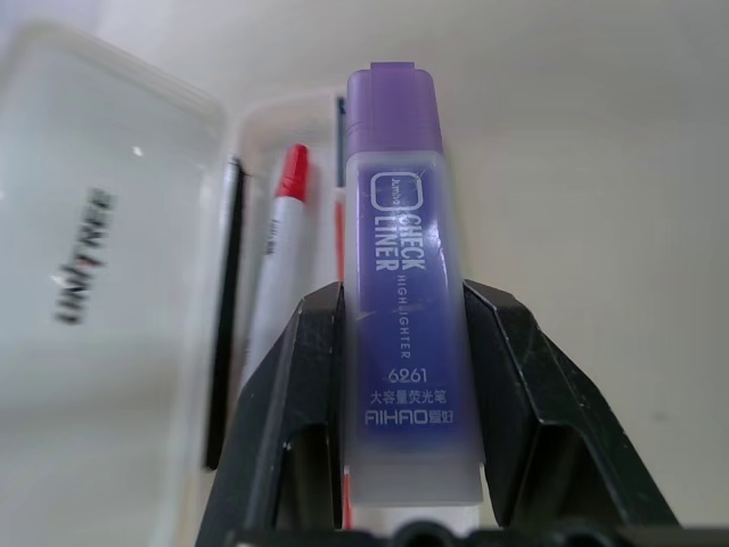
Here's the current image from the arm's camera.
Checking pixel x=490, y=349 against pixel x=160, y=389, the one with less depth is pixel x=490, y=349.
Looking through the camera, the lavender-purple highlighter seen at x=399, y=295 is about 8.5 centimeters away.
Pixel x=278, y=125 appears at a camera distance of 22.5 centimeters.
